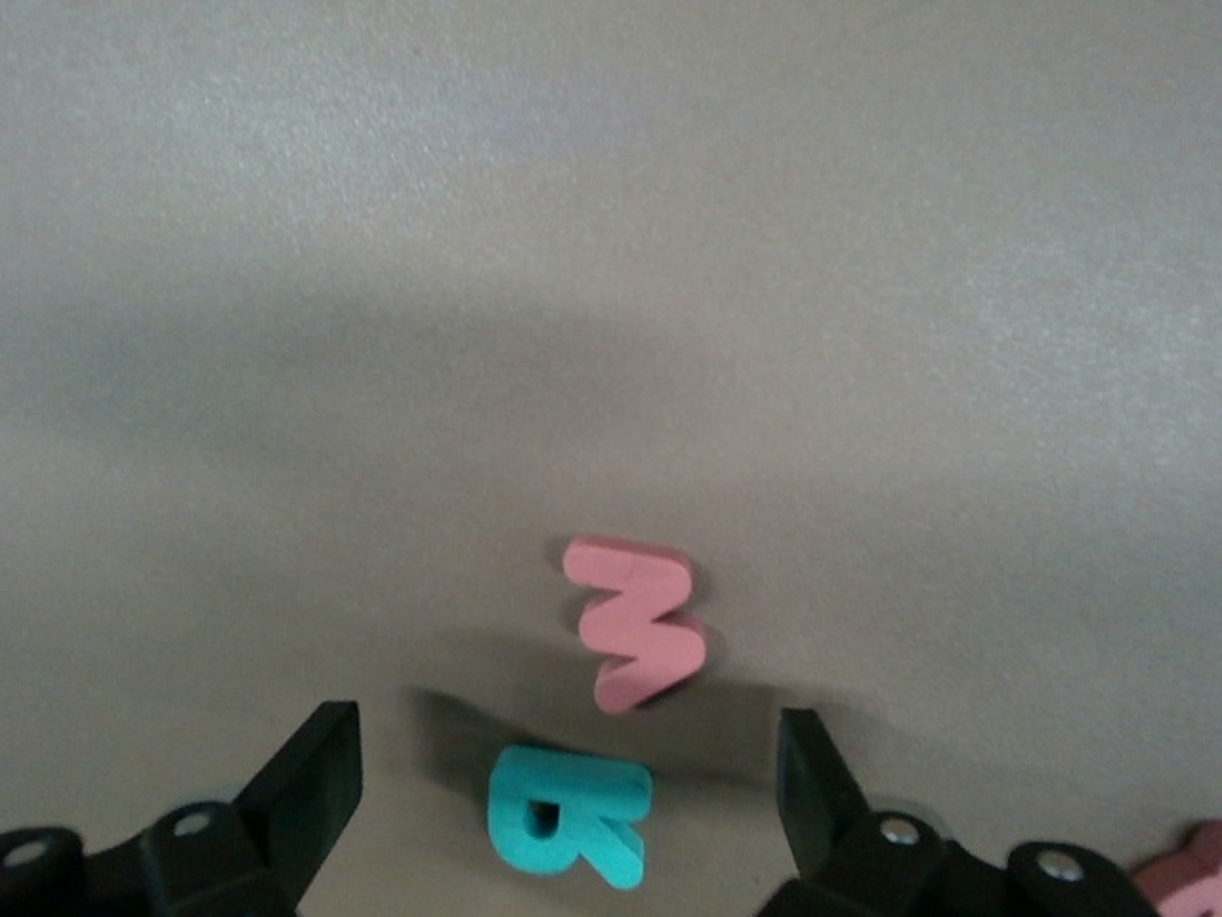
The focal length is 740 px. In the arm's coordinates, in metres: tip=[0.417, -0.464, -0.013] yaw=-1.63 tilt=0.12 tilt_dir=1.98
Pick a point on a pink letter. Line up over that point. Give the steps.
Pink letter: pixel (652, 577)
Where the gripper would land: (570, 746)
Offset right in the image ≈ 0.019 m
Offset up in the image ≈ 0.043 m
Image right, in the arm's axes = (cos(yaw), sin(yaw)) = (cos(-1.63), sin(-1.63)) = (-0.059, -0.998)
Image up, in the arm's axes = (-sin(yaw), cos(yaw)) = (0.998, -0.059)
Move = offset right · image right + offset up · image up = 0.019 · (-0.059, -0.998) + 0.043 · (0.998, -0.059) = (0.042, -0.021) m
New position = tip + move = (0.417, -0.464) + (0.042, -0.021) = (0.459, -0.485) m
Distance to move = √(0.042² + (-0.021)²) = 0.047 m
Lined up before moving (within 0.02 m)? 0.047 ≥ 0.02, so no
